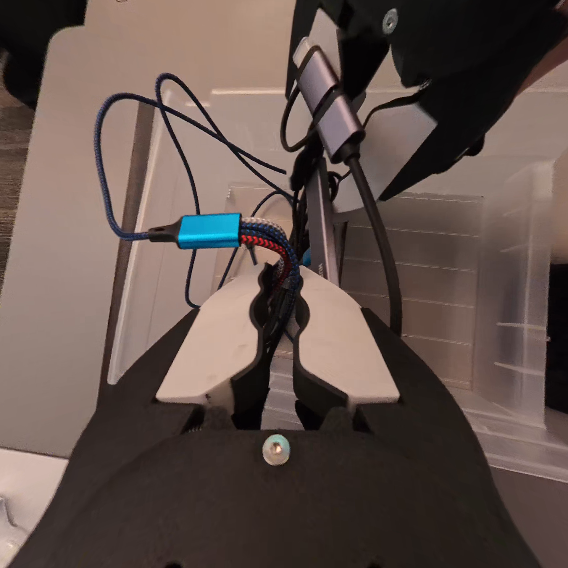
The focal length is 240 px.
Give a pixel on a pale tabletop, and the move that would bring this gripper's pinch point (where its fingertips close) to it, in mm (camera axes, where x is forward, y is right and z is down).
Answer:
[61,215], offset (157, -280, -78)

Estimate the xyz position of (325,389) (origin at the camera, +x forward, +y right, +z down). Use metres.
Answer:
(0.066, 0.011, 0.029)

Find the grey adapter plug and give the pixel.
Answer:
(329, 107)

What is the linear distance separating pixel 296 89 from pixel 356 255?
0.16 metres

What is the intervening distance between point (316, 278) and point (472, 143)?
0.251ft

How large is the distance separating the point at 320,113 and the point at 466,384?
0.826 feet

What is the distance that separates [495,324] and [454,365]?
0.05 metres

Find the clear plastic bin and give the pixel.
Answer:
(430,276)

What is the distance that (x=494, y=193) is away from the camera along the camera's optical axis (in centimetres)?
22.3

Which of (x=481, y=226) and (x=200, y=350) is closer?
(x=200, y=350)

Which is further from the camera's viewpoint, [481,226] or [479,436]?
[481,226]

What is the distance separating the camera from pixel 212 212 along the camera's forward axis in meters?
0.27

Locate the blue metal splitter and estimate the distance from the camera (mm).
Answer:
(210,230), 97 mm

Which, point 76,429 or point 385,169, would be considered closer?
point 385,169

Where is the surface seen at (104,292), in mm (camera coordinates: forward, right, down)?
(280, -210, 10)

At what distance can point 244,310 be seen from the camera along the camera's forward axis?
9.4 centimetres

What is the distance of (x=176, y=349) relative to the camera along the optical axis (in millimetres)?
77

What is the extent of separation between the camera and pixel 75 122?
1.034 feet

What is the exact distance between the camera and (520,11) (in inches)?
2.48

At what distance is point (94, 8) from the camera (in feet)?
1.23

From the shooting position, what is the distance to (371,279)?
0.24 meters
